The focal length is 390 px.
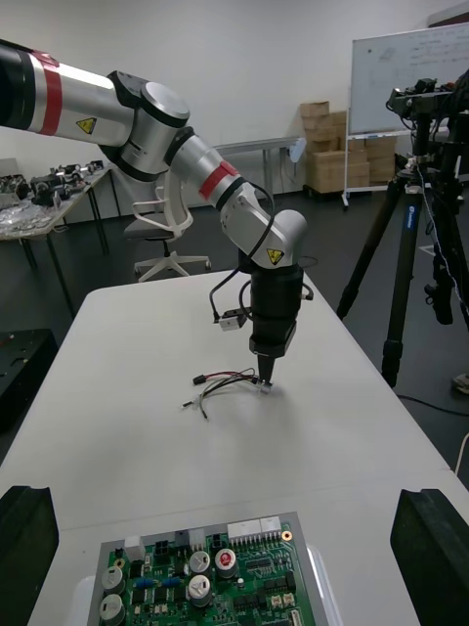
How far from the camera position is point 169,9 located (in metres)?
3.944

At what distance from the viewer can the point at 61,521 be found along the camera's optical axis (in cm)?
56.1

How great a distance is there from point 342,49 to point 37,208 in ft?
11.960

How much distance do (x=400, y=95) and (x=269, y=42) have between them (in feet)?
12.783

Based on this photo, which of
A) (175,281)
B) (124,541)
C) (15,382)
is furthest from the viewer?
(15,382)

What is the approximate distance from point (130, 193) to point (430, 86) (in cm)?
445.3

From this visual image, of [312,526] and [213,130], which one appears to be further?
[213,130]

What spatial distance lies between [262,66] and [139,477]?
15.447 ft

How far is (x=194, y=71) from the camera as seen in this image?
13.799ft

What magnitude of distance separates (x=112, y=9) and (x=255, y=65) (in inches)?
61.98

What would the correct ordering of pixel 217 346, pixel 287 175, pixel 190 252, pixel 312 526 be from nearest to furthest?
pixel 312 526
pixel 217 346
pixel 190 252
pixel 287 175

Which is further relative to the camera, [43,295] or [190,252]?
[190,252]

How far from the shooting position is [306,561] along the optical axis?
1.108 feet

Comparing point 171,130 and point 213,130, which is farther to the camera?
point 213,130

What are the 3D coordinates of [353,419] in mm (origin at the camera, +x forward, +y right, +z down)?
(680, 220, 186)

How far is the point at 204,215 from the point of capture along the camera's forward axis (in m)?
4.685

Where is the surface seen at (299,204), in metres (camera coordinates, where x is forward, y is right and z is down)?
(4.589, 0.841, -1.305)

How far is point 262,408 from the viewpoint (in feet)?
2.377

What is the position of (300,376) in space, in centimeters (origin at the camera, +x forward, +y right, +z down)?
(79.9, 14.8, 12.9)

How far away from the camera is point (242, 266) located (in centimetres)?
63.4

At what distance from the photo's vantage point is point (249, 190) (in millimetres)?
588

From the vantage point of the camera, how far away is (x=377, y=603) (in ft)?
1.404

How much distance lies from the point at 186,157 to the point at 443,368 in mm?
1754
